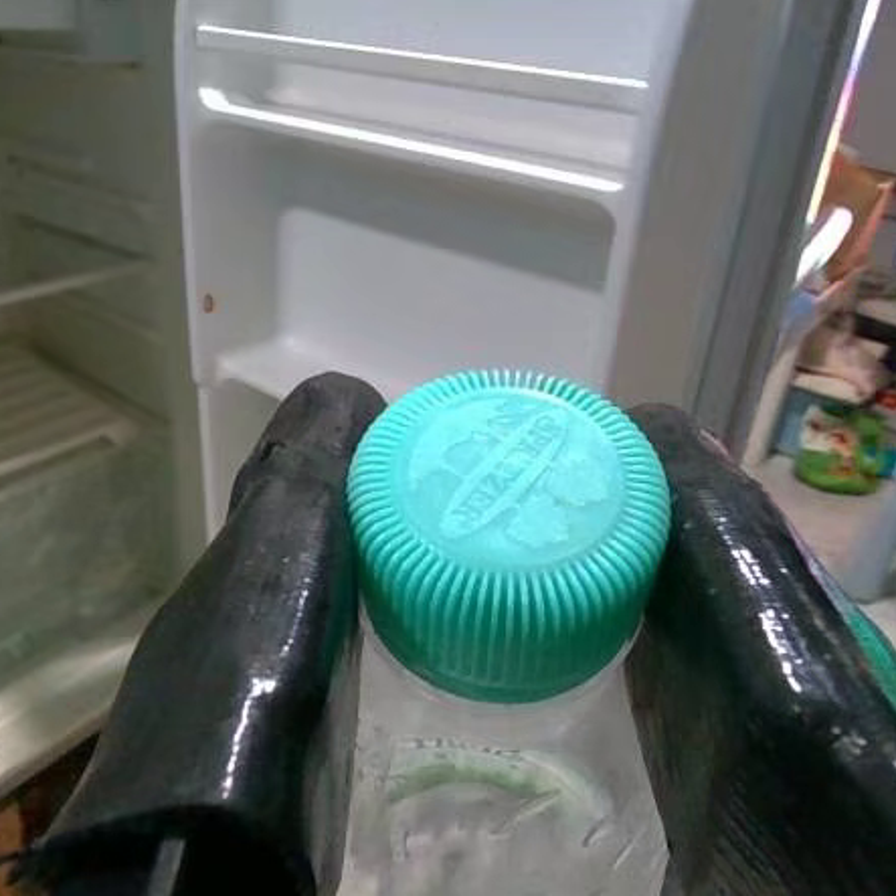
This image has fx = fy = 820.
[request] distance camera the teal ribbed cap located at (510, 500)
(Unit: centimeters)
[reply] 7.4
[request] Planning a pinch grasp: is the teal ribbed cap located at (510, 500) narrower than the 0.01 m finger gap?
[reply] no
